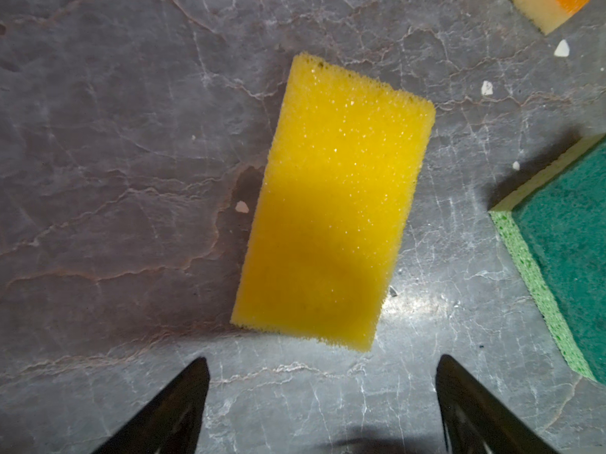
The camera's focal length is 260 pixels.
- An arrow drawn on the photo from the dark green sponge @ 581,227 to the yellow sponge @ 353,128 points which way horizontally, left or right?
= left
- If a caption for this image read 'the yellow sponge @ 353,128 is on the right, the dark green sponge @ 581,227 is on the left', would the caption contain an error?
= yes
